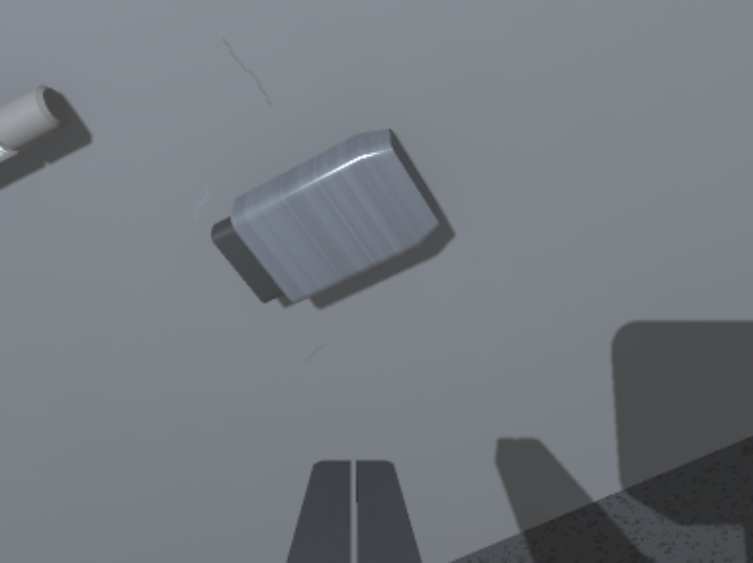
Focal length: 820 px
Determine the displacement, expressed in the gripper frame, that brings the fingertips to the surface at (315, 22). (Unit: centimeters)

Left 0.7 cm, then up 3.3 cm, then forward 7.8 cm.

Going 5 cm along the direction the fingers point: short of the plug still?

Yep.

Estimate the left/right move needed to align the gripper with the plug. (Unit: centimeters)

Left 0.5 cm.

